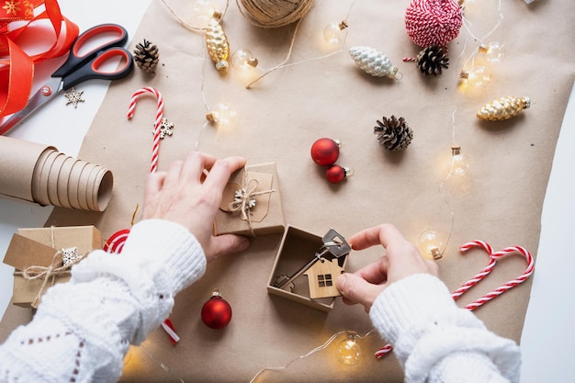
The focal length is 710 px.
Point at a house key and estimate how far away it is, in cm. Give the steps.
Location: (326, 249)
Opposite edges: (276, 287), (343, 238)
Apparent size = √((343 − 276)² + (287 − 238)²) = 83 px
Physical size ≈ 8.7 cm
Distance from the camera = focal length × physical size ÷ apparent size = 710 × 8.7 ÷ 83 = 74.4 cm
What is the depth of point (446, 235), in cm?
81.1
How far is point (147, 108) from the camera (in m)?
0.850
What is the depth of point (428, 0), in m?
0.827
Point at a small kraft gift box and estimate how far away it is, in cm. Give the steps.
Location: (307, 269)
Opposite edges: (298, 229), (315, 308)
Apparent size = √((315 − 298)² + (308 − 229)²) = 81 px
Physical size ≈ 9.0 cm
Distance from the camera = focal length × physical size ÷ apparent size = 710 × 9.0 ÷ 81 = 78.9 cm
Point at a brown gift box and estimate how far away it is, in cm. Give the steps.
Location: (292, 262)
Opposite edges: (289, 225), (305, 305)
Apparent size = √((305 − 289)² + (305 − 225)²) = 82 px
Physical size ≈ 9.3 cm
Distance from the camera = focal length × physical size ÷ apparent size = 710 × 9.3 ÷ 82 = 80.5 cm
